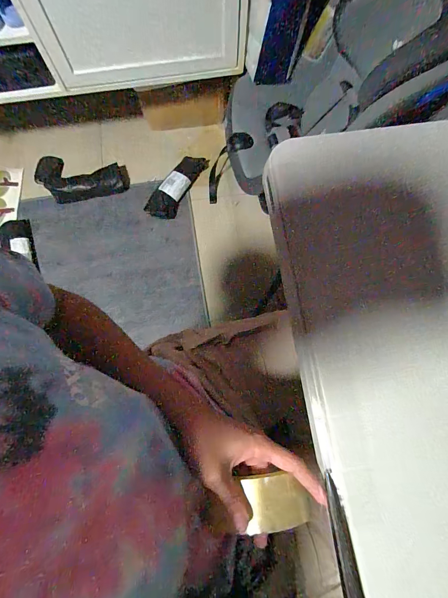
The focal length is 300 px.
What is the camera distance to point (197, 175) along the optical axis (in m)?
1.20

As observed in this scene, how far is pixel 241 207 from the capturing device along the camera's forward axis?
1.19 meters

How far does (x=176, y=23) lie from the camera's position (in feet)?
2.73

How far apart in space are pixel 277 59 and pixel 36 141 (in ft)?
3.30

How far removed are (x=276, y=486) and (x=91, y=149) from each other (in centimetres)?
145.6

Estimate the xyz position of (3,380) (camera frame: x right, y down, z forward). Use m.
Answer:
(-0.137, 0.051, 0.188)

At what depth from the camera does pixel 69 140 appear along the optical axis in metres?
1.28

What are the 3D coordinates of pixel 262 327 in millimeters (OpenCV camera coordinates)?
(67, 51, 531)

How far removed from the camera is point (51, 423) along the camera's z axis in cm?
19.8

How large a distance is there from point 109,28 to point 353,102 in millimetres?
748

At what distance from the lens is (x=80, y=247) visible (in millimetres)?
1165

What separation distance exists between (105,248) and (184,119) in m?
0.61

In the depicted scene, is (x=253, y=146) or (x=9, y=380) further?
(x=253, y=146)

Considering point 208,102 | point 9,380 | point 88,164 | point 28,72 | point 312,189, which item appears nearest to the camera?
point 9,380

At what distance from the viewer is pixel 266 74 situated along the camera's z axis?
1.00m

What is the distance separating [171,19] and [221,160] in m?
0.41

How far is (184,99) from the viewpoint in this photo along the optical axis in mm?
1145

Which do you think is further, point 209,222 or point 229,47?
point 209,222

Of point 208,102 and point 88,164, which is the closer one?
point 208,102

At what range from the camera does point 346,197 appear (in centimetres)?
46.3

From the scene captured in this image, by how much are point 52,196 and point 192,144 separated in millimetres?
618

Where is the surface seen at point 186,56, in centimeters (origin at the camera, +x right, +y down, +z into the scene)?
(-11.3, -72.6, 90.6)

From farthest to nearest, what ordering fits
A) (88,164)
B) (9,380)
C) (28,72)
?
(88,164), (28,72), (9,380)
